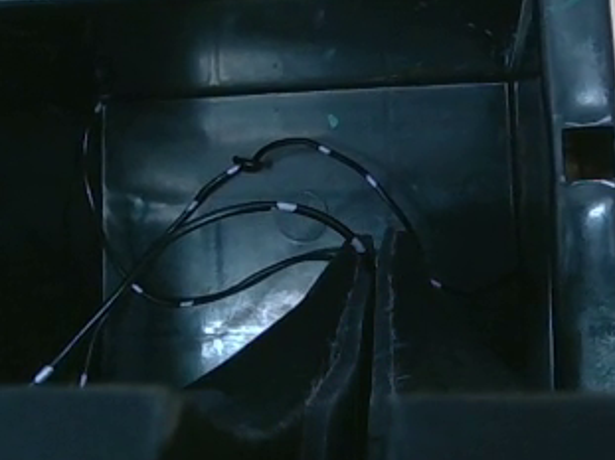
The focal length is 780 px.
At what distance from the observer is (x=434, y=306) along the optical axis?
10.5 cm

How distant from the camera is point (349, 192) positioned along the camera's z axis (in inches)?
7.40

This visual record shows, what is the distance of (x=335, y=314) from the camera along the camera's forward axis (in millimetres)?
103

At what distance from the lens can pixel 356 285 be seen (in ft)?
0.378

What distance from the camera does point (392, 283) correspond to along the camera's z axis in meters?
0.115

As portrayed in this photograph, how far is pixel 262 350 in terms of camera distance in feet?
0.303

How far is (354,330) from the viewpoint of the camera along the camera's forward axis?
9.9 cm

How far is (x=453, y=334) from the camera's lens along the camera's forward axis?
9.6 cm
